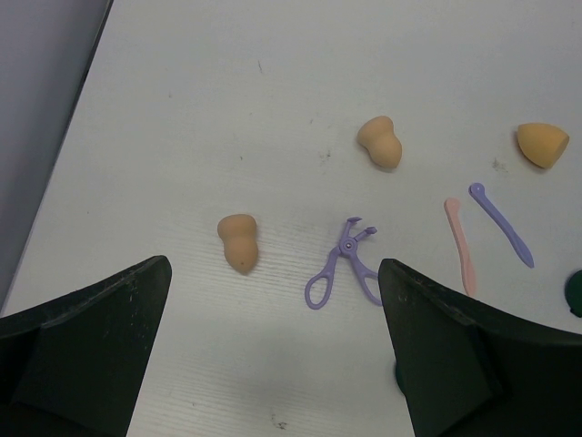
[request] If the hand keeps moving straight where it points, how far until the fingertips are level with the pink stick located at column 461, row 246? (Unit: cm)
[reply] Ignoring sideways offset, the pink stick located at column 461, row 246 is ahead of the fingertips along the tool axis by 13.8 centimeters.
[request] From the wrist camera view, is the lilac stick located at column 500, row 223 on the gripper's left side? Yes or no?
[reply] No
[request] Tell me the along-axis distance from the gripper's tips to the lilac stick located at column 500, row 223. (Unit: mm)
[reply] In the pointing direction, the distance still to close between the jaws and the lilac stick located at column 500, row 223 is 161 millimeters.
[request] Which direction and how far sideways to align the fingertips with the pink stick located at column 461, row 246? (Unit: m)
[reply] The arm's lateral step to align the jaws with the pink stick located at column 461, row 246 is 0.188 meters right.
